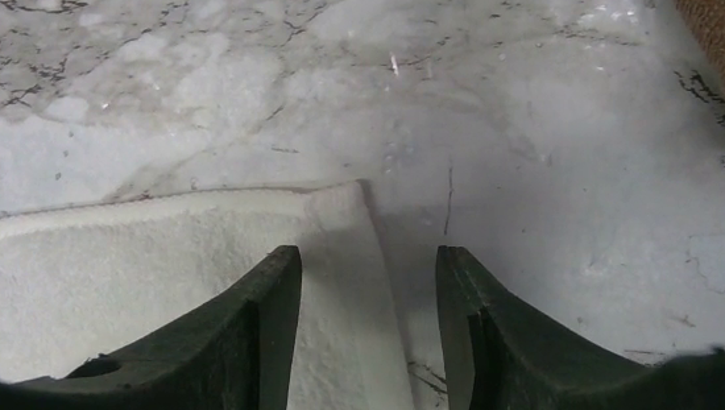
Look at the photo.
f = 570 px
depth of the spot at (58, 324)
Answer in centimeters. Approximately 18.5 cm.
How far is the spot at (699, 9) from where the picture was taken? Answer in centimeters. Approximately 10.6 cm.
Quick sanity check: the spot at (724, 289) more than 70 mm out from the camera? Yes.
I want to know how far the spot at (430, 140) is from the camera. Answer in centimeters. Approximately 14.5 cm.
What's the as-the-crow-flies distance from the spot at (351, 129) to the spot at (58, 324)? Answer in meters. Approximately 0.115 m.
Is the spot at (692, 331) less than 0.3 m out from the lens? Yes.
